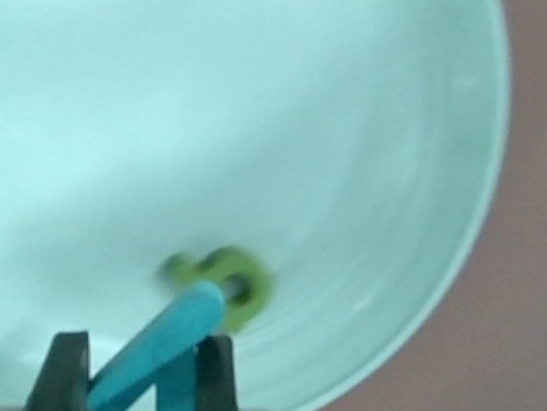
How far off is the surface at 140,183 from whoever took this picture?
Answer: Close to 22.7 cm.
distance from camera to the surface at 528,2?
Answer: The surface at 528,2 sits about 27.4 cm away.
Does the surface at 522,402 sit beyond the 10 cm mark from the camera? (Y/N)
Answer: Y
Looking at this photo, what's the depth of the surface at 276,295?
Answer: Estimated at 25.2 cm.
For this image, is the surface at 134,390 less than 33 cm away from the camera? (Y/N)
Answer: Y
